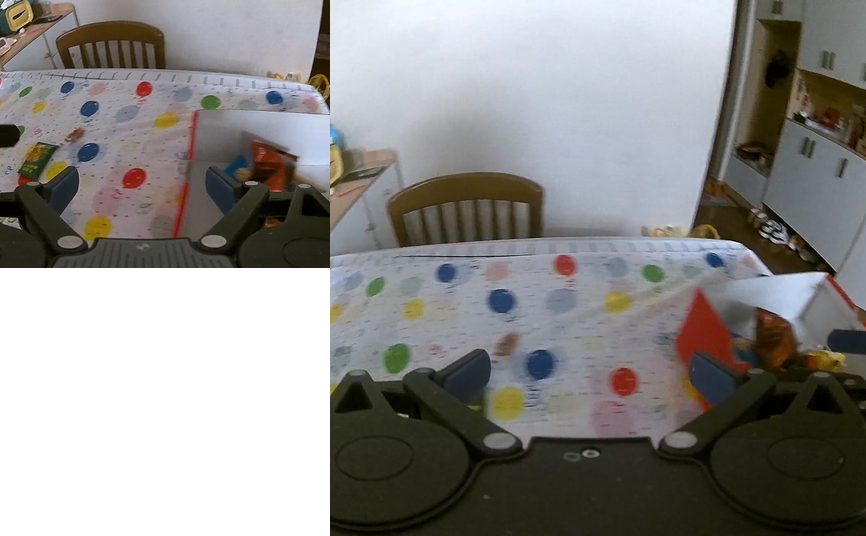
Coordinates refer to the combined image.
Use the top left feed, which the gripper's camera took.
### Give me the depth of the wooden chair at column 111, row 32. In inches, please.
32.2 inches or so.

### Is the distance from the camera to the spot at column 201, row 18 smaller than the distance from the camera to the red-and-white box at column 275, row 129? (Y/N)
N

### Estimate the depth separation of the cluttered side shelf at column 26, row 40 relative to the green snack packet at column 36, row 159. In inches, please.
Close to 17.0 inches.

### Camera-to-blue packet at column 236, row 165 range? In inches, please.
The camera is 13.6 inches from the blue packet at column 236, row 165.

